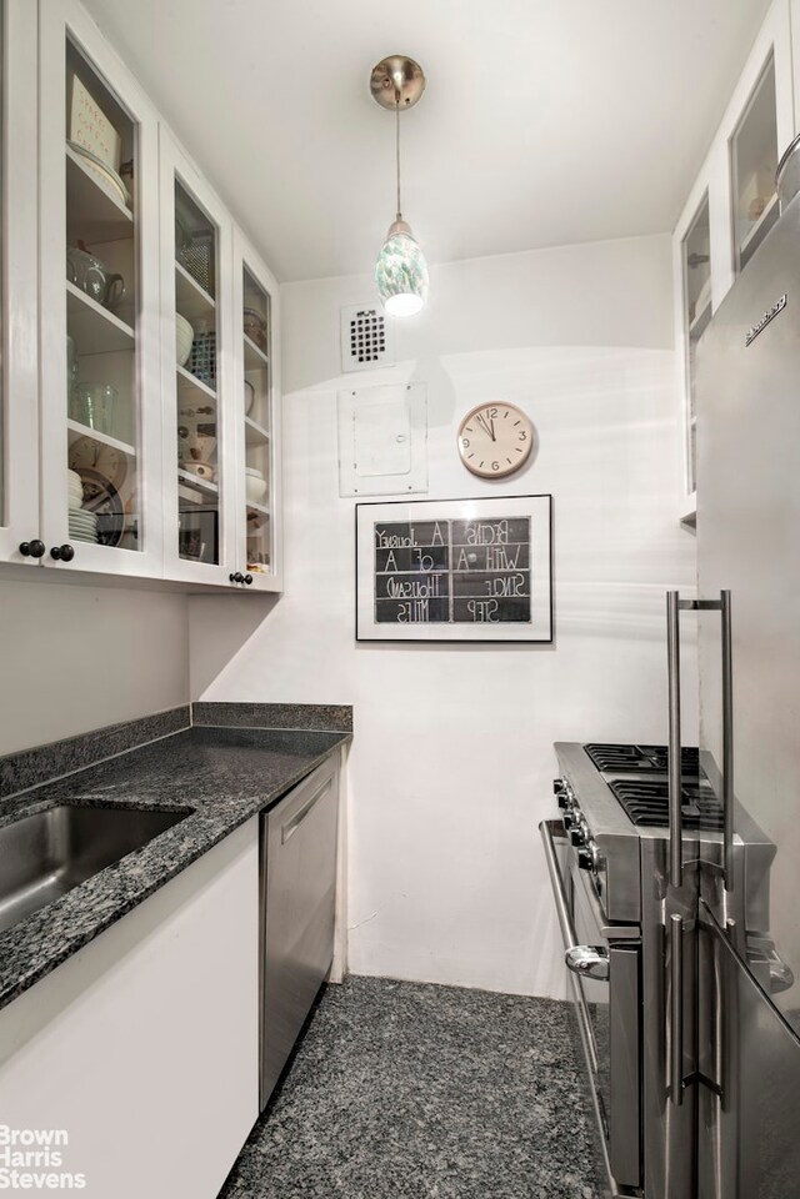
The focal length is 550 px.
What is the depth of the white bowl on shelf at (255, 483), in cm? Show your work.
Edge pixels: (255, 468), (256, 503)
Actual span ≈ 11.8 cm
Apparent span = √((256 − 255)² + (503 − 468)²) = 35 px
Depth = focal length × actual span ÷ apparent span = 550 × 11.8 ÷ 35 = 185.4 cm
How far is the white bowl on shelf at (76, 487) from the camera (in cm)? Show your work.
Edge pixels: (74, 471), (76, 509)
Actual span ≈ 7.6 cm
Apparent span = √((76 − 74)² + (509 − 471)²) = 38 px
Depth = focal length × actual span ÷ apparent span = 550 × 7.6 ÷ 38 = 110.0 cm
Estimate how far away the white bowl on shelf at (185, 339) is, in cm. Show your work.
Edge pixels: (181, 315), (182, 367)
Actual span ≈ 13.9 cm
Apparent span = √((182 − 181)² + (367 − 315)²) = 52 px
Depth = focal length × actual span ÷ apparent span = 550 × 13.9 ÷ 52 = 147.0 cm
